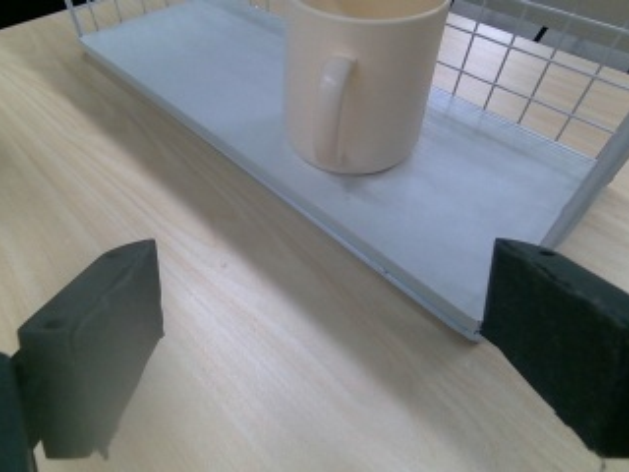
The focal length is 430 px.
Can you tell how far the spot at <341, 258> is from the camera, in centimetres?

23.6 cm.

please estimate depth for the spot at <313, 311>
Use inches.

8.4 in.

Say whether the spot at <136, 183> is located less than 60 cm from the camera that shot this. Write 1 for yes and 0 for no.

1

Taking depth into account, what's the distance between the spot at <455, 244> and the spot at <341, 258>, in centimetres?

6.0 cm.

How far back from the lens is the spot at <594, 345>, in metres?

0.073 m.

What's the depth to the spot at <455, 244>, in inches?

8.9 in.

